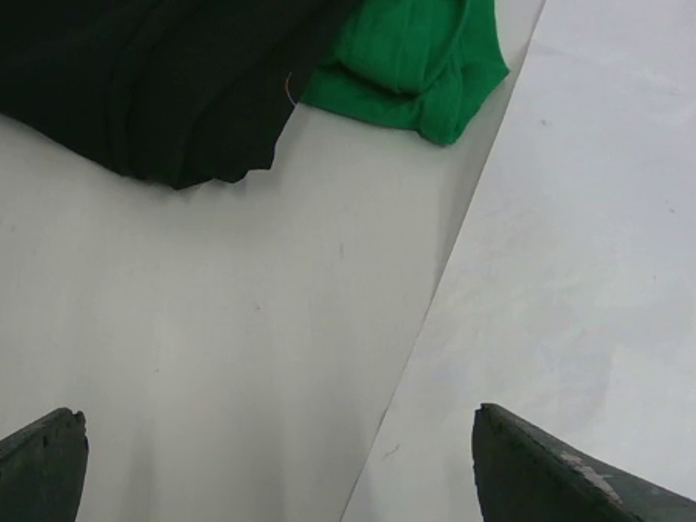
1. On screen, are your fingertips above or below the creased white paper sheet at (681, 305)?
The fingertips appear below the creased white paper sheet at (681, 305) in the image.
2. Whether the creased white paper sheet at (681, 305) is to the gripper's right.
yep
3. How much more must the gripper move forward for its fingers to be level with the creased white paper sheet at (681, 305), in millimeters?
71 mm from the fingertips.
